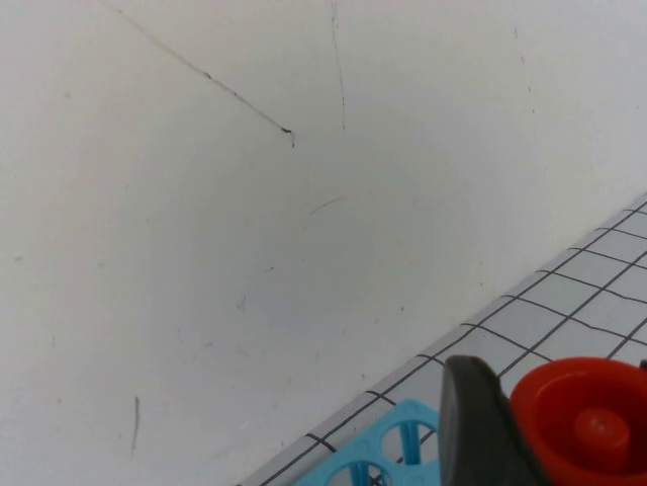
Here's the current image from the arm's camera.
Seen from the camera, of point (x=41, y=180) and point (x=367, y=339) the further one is point (x=367, y=339).
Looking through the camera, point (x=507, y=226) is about 18 in away.
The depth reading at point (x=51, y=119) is 9 in.
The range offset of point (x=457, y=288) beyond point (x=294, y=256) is 4 in.
